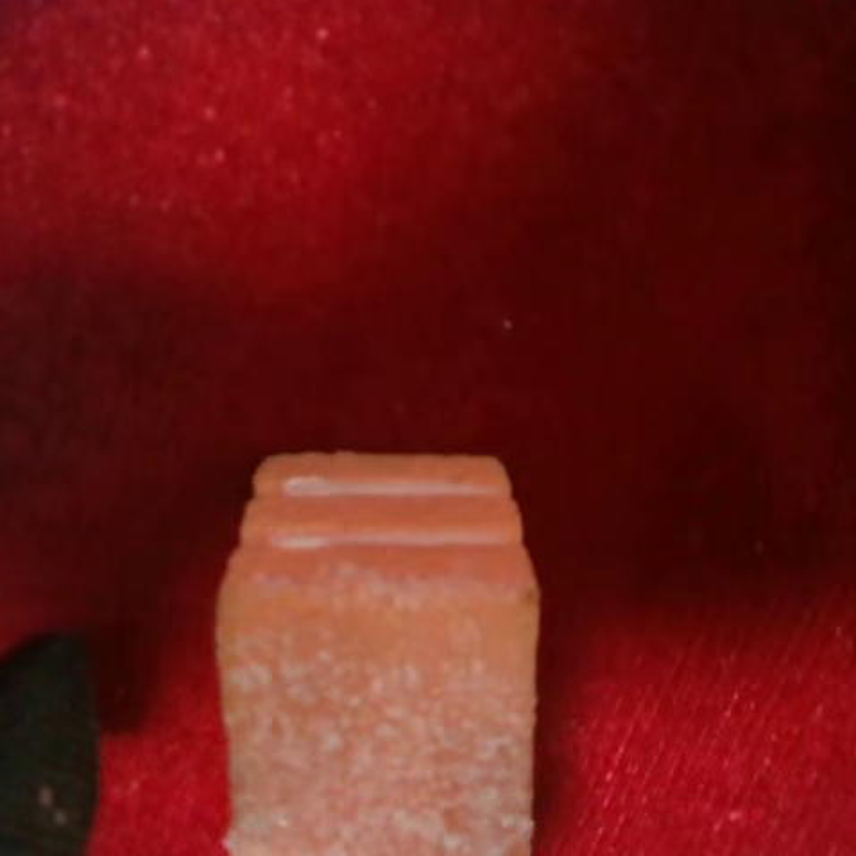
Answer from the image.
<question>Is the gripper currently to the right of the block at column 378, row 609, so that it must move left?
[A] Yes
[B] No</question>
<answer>A</answer>
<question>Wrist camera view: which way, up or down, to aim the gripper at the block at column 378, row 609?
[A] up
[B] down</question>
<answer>A</answer>
